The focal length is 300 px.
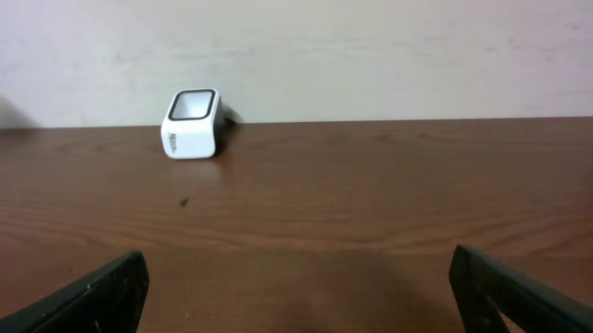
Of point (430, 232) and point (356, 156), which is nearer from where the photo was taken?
point (430, 232)

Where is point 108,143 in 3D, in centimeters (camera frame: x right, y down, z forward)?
(-36.4, -4.2, 58.7)

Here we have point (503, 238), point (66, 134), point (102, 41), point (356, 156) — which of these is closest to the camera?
point (503, 238)

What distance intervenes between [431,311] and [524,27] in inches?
19.86

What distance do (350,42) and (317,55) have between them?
0.205 feet

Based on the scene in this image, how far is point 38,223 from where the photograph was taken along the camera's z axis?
386 millimetres

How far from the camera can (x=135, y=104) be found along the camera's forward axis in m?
0.64

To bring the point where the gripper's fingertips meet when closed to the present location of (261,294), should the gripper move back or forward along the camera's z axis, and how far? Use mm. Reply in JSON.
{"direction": "forward", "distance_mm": 181}

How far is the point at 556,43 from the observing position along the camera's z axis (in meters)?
0.50

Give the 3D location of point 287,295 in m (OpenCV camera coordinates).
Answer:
(-0.005, 0.119, 0.273)

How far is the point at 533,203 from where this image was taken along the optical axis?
35.9 centimetres

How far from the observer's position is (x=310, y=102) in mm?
597

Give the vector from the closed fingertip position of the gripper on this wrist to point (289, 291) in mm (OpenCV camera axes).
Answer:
(-4, 82, 181)

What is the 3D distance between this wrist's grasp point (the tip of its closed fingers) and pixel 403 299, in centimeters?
21.1

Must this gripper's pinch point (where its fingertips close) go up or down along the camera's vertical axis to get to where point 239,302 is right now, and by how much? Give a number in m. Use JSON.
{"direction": "down", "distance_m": 0.089}

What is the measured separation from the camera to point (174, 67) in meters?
0.58

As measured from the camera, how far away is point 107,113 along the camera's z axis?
25.69 inches

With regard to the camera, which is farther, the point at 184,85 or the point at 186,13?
the point at 184,85

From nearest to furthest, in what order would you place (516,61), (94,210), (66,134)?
(94,210) < (516,61) < (66,134)

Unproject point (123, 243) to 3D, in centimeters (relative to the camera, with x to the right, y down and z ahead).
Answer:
(-19.6, 9.1, 34.4)

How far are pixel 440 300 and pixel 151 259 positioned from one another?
0.29 metres

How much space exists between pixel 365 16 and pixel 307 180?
0.992 feet

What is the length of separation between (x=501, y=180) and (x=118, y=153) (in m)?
0.62

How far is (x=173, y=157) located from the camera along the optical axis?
1.689 ft

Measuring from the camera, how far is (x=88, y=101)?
2.101 ft

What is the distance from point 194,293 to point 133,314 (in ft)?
0.70

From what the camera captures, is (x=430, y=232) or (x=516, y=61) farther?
(x=516, y=61)
